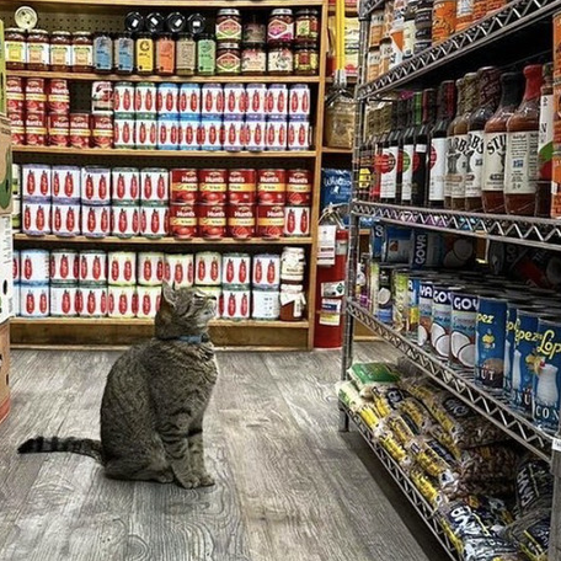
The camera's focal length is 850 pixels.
Out of the surface at column 135, row 379 and the surface at column 207, row 214, which is closer in?
Looks like the surface at column 135, row 379.
Tell me the distance from the viewpoint to the red fire extinguisher. (Unit: feet)
That's 9.4 feet.
Distance between the red fire extinguisher near column 330, row 281 and the wooden shelving unit near column 112, row 4 please
(Unit: feet)
3.8 feet or so.
